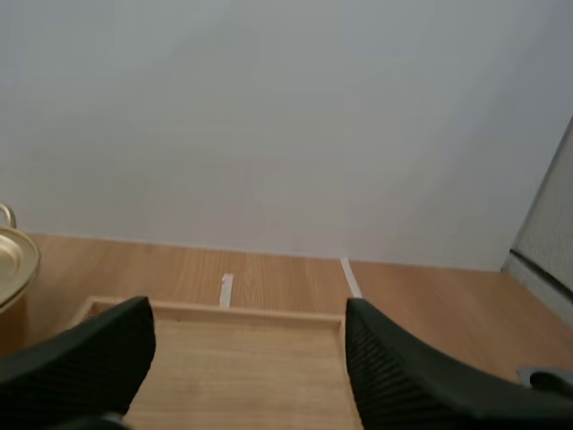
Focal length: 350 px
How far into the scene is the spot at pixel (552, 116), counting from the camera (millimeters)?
457

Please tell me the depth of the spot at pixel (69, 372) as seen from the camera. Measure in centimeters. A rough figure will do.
7

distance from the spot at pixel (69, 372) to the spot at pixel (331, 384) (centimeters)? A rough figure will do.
27

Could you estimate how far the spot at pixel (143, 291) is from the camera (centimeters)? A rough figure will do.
39

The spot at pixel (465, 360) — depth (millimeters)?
362

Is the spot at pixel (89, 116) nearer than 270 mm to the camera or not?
Nope

